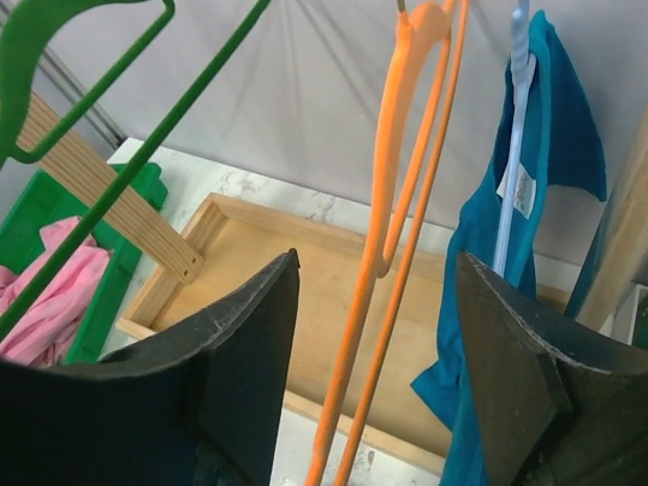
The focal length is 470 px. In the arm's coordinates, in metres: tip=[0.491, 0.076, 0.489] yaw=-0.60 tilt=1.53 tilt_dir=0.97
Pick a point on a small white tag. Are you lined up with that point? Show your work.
Small white tag: at (527, 184)
Going straight down, the gripper lands at: (437, 472)
Gap right in the picture ≈ 0.068 m
Gap up in the picture ≈ 0.073 m
Picture right, in the arm's axes = (cos(yaw), sin(yaw)) = (cos(-0.60), sin(-0.60)) = (0.825, -0.565)
Picture up, in the arm's axes = (-sin(yaw), cos(yaw)) = (0.565, 0.825)
Move = gap right × picture right + gap up × picture up = 0.068 × (0.825, -0.565) + 0.073 × (0.565, 0.825) = (0.097, 0.022) m
New position = tip + move = (0.491, 0.076) + (0.097, 0.022) = (0.588, 0.098) m
Distance to move = √(0.097² + 0.022²) = 0.099 m
Lined up (within 0.02 m)? 0.099 ≥ 0.02, so no
